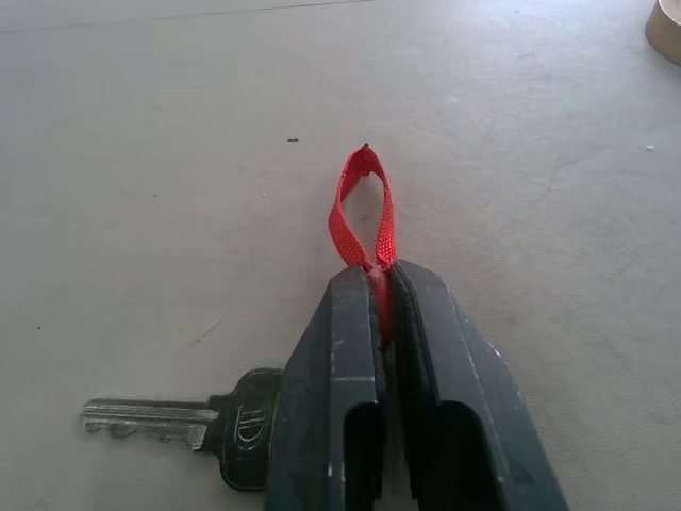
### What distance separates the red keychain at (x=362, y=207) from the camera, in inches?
5.0 inches.

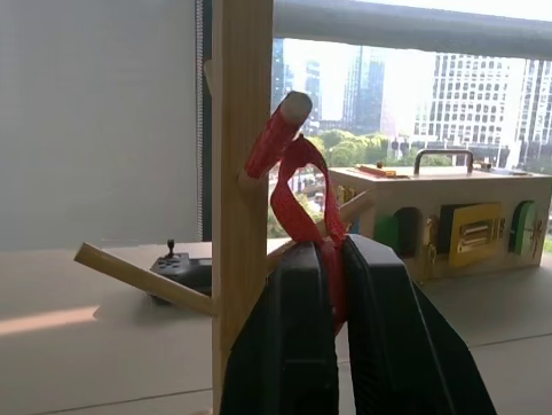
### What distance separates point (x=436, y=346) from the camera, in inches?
2.6 inches.

